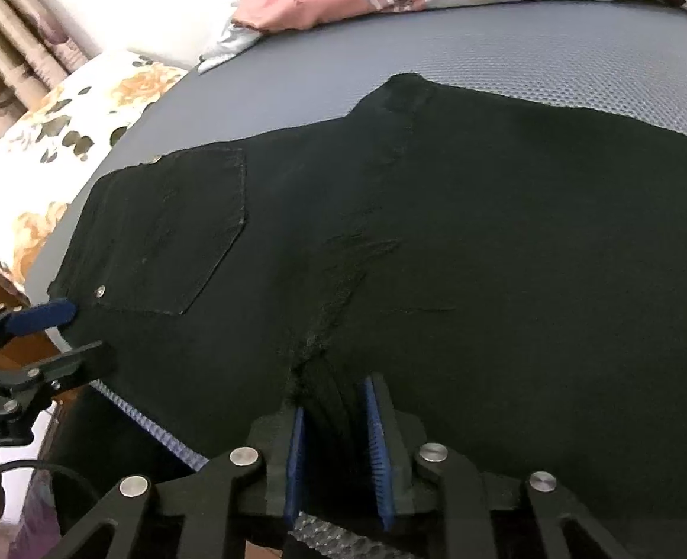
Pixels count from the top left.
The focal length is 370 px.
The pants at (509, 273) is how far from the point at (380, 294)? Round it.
5 centimeters
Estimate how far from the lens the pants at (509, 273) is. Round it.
13 centimeters
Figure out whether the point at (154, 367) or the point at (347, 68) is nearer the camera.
The point at (154, 367)
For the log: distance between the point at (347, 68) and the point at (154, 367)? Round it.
31 centimeters
